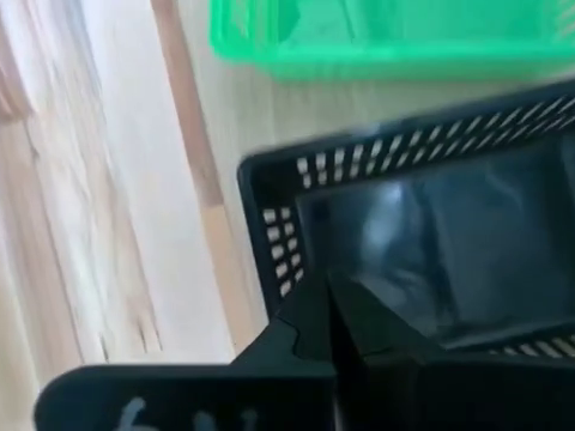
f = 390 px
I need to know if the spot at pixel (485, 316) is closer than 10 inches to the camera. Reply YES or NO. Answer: YES
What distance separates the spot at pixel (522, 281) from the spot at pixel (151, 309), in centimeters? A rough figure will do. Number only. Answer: 21
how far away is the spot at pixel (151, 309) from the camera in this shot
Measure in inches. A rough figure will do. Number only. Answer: 9
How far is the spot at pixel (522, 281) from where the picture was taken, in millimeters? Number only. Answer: 187
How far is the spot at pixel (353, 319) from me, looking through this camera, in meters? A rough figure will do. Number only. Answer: 0.07
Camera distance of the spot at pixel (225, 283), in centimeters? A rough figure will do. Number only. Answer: 23
